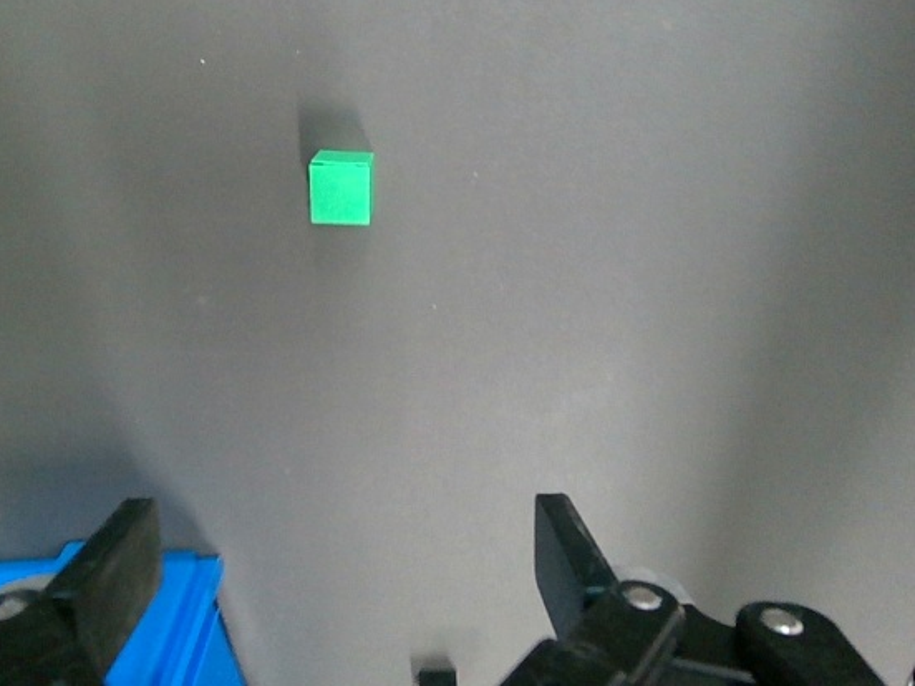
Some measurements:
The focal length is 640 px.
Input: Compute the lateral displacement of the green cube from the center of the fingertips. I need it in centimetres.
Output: Just about 1.8 cm to the left.
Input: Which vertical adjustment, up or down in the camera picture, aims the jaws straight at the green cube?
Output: Head up to aim at the green cube.
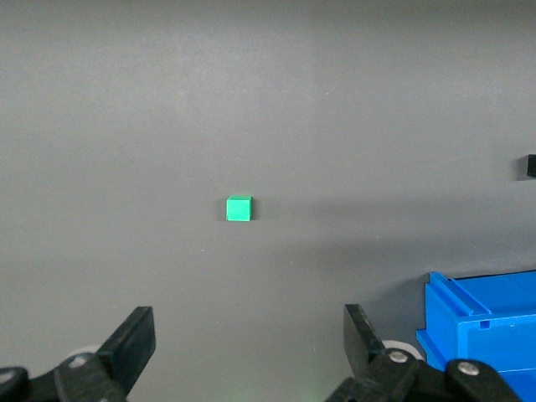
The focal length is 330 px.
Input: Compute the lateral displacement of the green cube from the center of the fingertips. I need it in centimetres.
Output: Just about 4.3 cm to the left.
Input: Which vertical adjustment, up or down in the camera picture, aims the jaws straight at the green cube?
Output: Head up to aim at the green cube.
